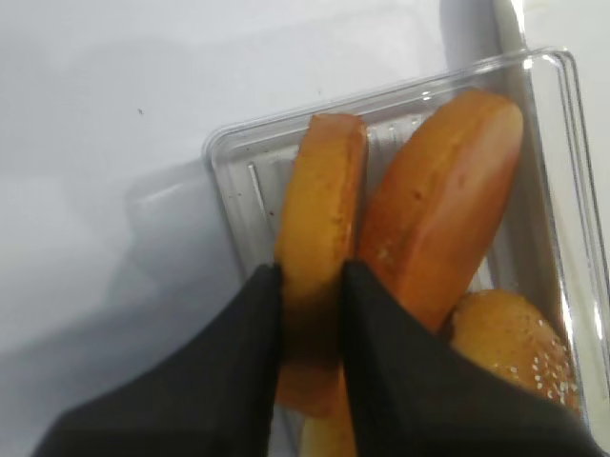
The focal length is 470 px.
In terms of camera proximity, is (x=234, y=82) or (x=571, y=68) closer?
(x=234, y=82)

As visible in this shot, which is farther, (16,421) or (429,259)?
(16,421)

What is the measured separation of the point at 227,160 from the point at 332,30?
0.234 feet

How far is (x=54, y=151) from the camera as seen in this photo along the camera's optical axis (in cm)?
18.6

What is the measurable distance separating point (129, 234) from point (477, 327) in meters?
0.142

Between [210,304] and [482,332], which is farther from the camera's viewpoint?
[210,304]

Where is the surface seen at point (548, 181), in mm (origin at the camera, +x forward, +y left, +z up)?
(224, -116, 12)

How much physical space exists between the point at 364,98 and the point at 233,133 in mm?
60

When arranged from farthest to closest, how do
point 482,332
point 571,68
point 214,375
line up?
point 571,68, point 482,332, point 214,375

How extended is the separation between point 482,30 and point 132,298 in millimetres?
194

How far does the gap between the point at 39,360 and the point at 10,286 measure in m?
0.033

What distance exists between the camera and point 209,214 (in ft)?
0.655

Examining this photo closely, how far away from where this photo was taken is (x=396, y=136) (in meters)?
0.211

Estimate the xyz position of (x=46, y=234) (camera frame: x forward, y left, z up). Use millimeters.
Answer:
(189, 104, -11)

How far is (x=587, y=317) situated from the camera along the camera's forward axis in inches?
9.34

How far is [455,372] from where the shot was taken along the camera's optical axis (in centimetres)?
6.9

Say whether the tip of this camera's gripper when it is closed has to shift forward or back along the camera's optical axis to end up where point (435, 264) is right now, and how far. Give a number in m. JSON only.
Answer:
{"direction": "forward", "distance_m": 0.027}

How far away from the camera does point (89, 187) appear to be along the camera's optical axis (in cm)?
19.0

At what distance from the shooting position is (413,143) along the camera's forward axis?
0.138 metres

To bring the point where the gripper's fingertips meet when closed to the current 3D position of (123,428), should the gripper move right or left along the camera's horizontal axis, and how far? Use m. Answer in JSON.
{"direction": "left", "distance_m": 0.021}

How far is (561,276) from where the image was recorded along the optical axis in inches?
9.07

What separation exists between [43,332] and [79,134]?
0.271 feet

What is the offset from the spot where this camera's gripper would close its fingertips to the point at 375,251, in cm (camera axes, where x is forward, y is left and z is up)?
(1.2, -1.9, 1.5)

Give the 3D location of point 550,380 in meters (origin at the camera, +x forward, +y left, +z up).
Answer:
(0.169, -0.088, -0.062)

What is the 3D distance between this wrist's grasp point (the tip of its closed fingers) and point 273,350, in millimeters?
23

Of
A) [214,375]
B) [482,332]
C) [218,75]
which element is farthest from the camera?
[218,75]

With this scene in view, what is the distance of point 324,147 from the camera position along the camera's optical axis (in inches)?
4.82
